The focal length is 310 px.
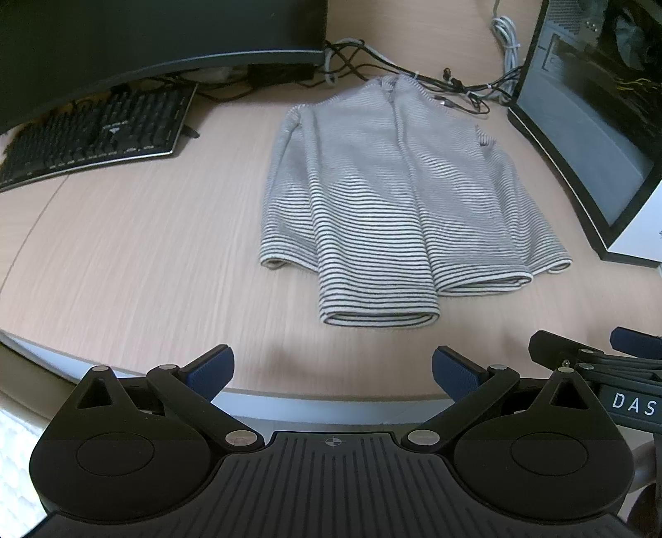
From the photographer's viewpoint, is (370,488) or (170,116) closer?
(370,488)

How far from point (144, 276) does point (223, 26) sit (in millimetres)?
304

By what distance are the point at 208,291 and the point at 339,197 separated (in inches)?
5.05

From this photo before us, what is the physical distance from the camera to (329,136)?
30.7cm

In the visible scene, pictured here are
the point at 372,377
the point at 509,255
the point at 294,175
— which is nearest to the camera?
the point at 372,377

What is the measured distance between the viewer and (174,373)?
0.310 feet

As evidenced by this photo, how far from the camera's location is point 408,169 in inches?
11.34

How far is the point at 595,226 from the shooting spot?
28.6 centimetres

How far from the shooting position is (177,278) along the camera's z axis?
0.764 ft

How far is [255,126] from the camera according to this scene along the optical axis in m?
0.373

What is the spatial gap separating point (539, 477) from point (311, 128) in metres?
0.333

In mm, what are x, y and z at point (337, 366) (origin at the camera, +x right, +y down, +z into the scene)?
(3, 62, 202)

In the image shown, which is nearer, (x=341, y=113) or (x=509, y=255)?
(x=509, y=255)

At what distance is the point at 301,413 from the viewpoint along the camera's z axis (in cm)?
18.9

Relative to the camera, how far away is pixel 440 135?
1.131ft

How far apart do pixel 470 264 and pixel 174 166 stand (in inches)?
13.02

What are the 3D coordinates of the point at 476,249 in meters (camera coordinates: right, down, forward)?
(0.121, -0.020, 0.244)
